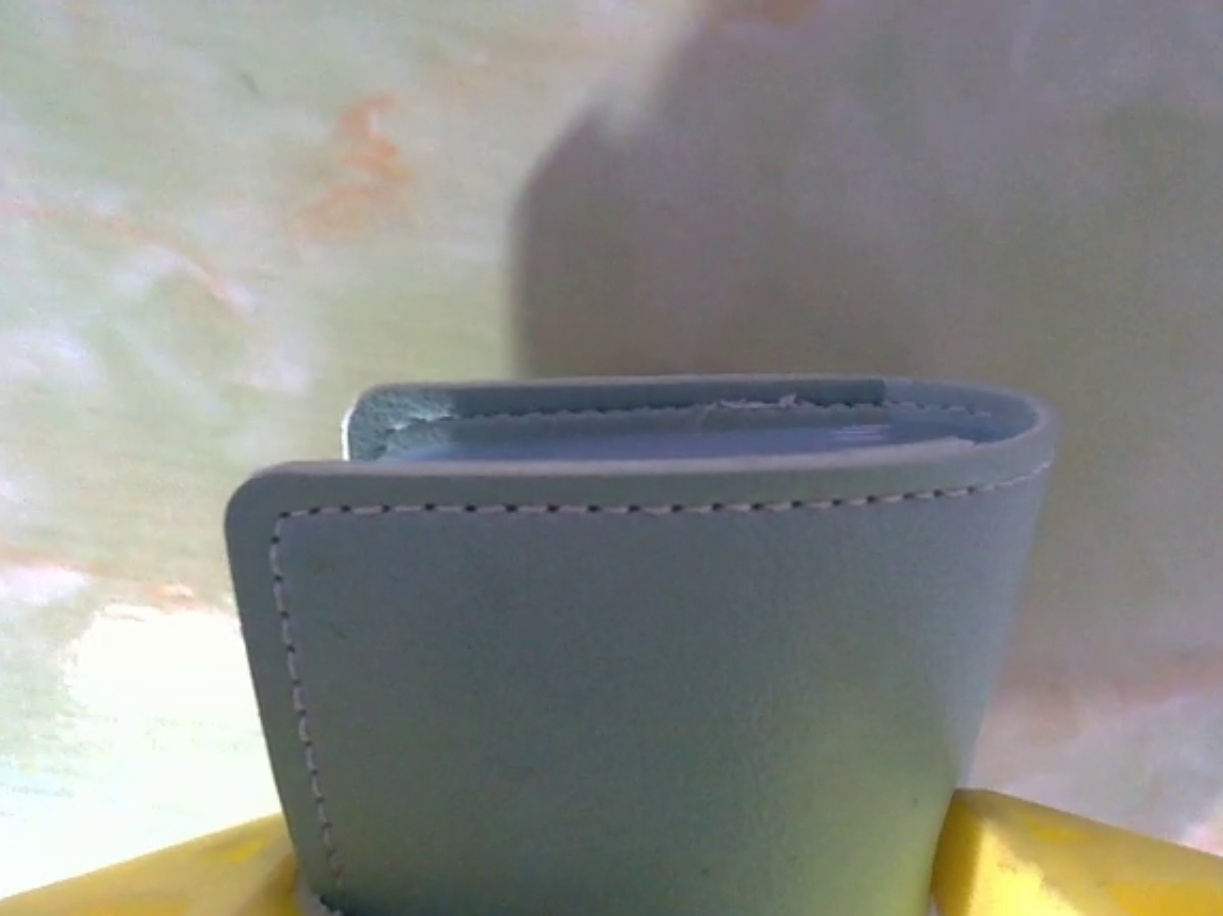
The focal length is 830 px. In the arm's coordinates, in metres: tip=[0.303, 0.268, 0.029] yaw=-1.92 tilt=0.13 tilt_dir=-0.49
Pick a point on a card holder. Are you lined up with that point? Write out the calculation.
Card holder: pixel (643, 724)
Where the gripper would land: (642, 839)
Error right in the picture: about 0.000 m
Error up in the picture: about 0.027 m
Picture right, in the arm's axes = (cos(yaw), sin(yaw)) = (cos(-1.92), sin(-1.92)) = (-0.342, -0.940)
Picture up, in the arm's axes = (-sin(yaw), cos(yaw)) = (0.940, -0.342)
Move = error right * picture right + error up * picture up = 0.000 * (-0.342, -0.940) + 0.027 * (0.940, -0.342) = (0.025, -0.009) m
Target = tip + move = (0.303, 0.268) + (0.025, -0.009) = (0.328, 0.259) m
Distance to move = sqrt(0.025^2 + (-0.009)^2) = 0.027 m
Lined up (within 0.02 m)? 0.027 >= 0.02, so no
